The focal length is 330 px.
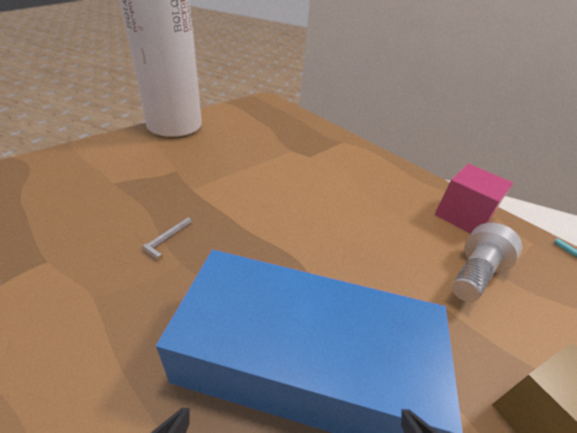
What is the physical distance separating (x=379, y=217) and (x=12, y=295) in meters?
0.237

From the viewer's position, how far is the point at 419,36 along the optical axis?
1.643 feet

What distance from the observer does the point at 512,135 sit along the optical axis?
0.529m

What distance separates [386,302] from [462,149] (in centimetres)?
50.9

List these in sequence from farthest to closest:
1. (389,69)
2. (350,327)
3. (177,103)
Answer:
(389,69) > (177,103) > (350,327)

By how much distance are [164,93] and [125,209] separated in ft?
0.372

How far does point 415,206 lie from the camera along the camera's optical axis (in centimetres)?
27.3

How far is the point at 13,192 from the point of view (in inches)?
9.70

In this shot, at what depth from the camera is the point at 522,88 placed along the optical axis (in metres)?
0.489

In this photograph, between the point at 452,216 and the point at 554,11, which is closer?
the point at 452,216

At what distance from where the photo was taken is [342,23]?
0.531m

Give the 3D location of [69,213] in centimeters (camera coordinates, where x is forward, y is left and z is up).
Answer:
(23.5, 15.3, 0.2)

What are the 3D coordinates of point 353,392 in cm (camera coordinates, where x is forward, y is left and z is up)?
(12.5, -2.4, -6.6)

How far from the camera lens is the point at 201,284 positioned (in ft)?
0.513

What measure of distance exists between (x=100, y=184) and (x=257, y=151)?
136 millimetres

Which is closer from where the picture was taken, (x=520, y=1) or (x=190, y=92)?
(x=190, y=92)

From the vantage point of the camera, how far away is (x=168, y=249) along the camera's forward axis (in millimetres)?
217
